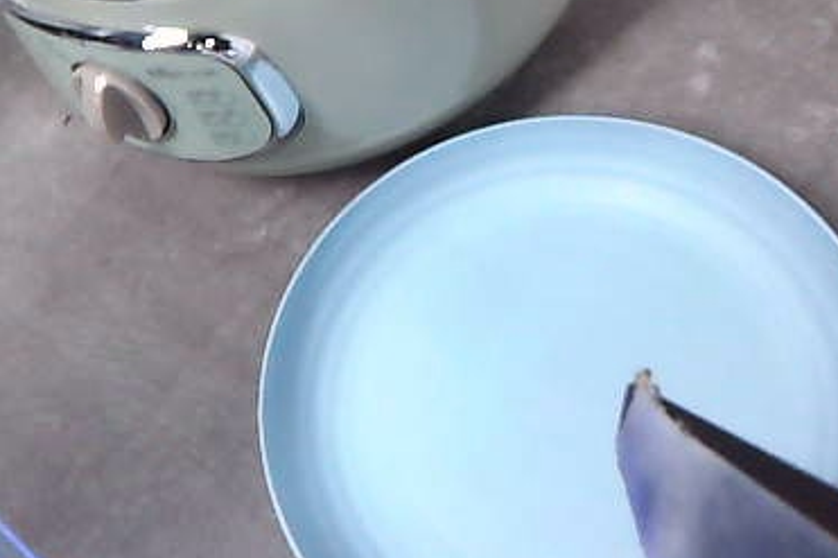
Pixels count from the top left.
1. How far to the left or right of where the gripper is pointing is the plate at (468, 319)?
Right: 7.4 cm
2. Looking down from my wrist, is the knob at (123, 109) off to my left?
Yes
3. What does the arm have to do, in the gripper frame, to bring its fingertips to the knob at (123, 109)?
Left: 5.2 cm, down: 2.5 cm, forward: 23.8 cm
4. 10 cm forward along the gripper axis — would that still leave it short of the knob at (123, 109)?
Yes
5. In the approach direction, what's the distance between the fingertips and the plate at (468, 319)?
21.8 cm
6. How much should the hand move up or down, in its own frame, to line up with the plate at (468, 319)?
Down: 9.9 cm
